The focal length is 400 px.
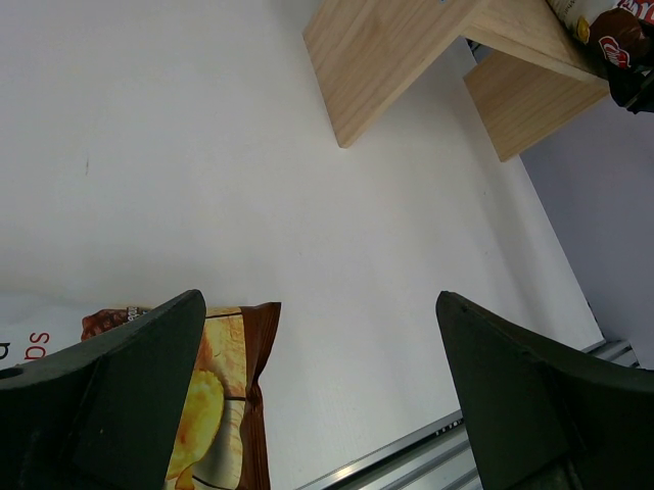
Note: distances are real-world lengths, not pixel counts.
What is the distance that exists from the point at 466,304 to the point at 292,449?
0.291 meters

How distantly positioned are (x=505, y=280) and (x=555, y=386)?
0.593 meters

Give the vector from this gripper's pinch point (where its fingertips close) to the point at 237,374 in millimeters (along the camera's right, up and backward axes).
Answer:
(-62, -69, -131)

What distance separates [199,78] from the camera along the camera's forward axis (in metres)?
0.457

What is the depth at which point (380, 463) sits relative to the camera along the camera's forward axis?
394 millimetres

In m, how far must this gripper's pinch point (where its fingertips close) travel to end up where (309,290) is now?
0.278

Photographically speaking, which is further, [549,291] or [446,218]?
[549,291]

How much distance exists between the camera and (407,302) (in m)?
0.494

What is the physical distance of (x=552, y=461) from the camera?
0.076 meters

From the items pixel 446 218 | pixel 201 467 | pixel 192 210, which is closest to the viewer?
pixel 201 467

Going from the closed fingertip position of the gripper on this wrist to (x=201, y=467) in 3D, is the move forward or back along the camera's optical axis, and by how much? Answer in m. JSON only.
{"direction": "forward", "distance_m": 0.101}

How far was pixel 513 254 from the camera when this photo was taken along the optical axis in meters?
0.658

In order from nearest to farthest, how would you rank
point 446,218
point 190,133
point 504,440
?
point 504,440 → point 190,133 → point 446,218

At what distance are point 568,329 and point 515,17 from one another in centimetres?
49.1

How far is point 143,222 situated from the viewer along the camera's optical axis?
1.186 feet

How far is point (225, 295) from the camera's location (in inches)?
14.78

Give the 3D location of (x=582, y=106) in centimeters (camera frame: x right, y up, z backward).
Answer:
(41.0, 22.9, -63.5)

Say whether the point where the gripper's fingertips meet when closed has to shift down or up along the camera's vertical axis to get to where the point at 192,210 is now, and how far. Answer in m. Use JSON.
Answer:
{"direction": "up", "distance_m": 0.057}

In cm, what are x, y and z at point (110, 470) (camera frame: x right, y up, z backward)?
(-4.7, -4.7, -8.4)

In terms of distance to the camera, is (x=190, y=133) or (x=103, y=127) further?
(x=190, y=133)

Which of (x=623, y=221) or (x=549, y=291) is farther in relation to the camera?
(x=623, y=221)

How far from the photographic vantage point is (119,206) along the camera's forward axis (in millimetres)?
355

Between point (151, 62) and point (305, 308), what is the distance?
315 mm

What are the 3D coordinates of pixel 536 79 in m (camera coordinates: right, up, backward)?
(0.365, 0.298, -0.691)

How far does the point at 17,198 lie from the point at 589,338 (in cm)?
82.0

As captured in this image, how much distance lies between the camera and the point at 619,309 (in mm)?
754

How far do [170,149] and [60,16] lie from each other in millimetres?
170
